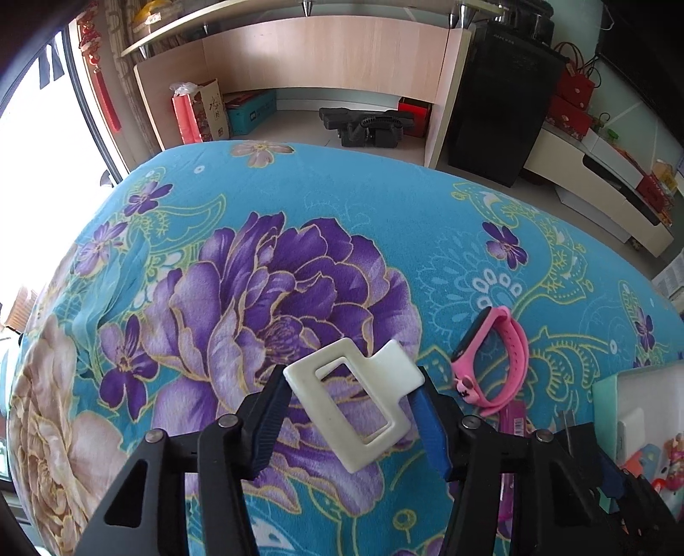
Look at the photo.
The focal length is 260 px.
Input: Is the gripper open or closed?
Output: Partly open, around a white object
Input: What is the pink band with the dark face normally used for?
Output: Telling time or tracking activity
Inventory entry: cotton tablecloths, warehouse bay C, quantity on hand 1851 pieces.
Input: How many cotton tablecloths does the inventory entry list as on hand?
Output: The entry lists 1851 pieces on hand.
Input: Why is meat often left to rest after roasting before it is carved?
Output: Resting helps the meat keep more of its juices when it is cut.
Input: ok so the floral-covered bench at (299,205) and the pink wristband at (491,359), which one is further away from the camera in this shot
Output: The floral-covered bench.
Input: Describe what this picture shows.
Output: A black gripper holds a white, frame-shaped object above a blue cloth with large purple flowers, with a pink wristband lying nearby and shelves and a black cabinet in the background.
